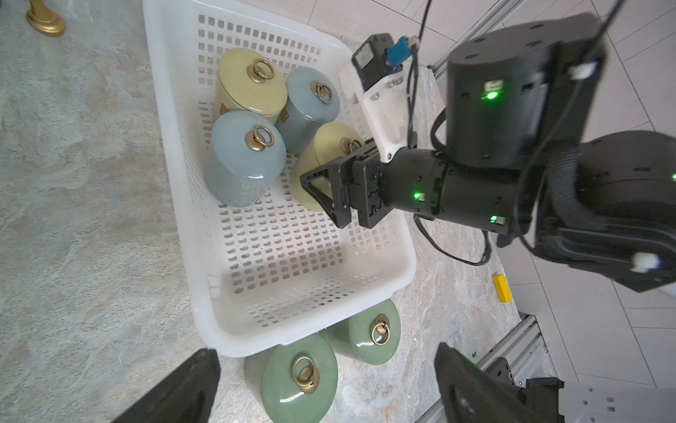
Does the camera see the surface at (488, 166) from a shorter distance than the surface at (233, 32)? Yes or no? yes
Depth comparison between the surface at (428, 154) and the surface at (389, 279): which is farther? surface at (389, 279)
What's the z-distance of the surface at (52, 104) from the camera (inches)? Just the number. 9.9
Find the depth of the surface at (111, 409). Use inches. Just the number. 8.5
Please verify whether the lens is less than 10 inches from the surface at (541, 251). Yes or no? yes
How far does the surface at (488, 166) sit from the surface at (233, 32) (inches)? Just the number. 12.5
